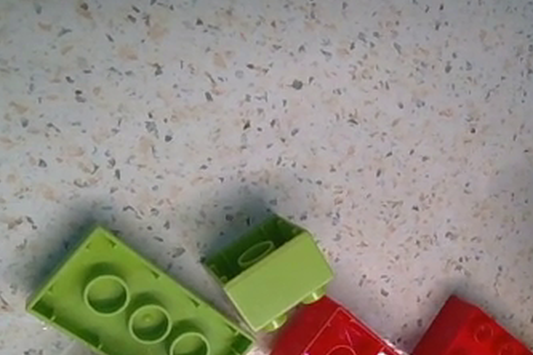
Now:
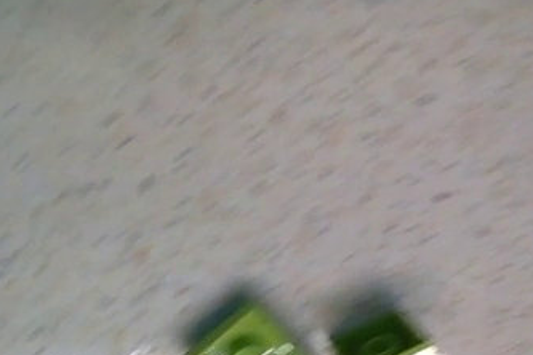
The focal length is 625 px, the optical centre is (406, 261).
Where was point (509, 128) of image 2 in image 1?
[358, 1]
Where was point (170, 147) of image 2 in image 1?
out of view
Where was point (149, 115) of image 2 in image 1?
out of view
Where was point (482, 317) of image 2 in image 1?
[373, 215]
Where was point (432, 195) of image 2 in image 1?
[287, 84]
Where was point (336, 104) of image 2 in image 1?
out of view
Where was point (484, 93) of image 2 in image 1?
out of view
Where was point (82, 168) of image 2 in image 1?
out of view
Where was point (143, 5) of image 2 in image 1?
out of view
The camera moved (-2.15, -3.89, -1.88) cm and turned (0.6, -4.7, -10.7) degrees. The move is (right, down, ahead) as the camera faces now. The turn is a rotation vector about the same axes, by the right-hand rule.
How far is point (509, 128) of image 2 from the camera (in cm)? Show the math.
In image 1: (358, 1)
Lens distortion: small
Corrected for the turn = (358, 1) rotated by (-0.6, 4.7, 10.7) degrees = (457, 9)
Disparity in y = 9 - 128 = -119 px
Pixels from centre = 9 - 261 = -252 px
Depth = (focal length * move down - pixels from centre * move ahead) / disparity = (625 * (-3.89) - (-252) * (-1.88)) / (-119) = (-2431.25 - 473.76) / (-119) = -2905.01 / (-119) = 24.4 cm
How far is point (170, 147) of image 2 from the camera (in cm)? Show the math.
In image 1: out of view, so can't triangulate
Estimated depth: about 19.7 cm
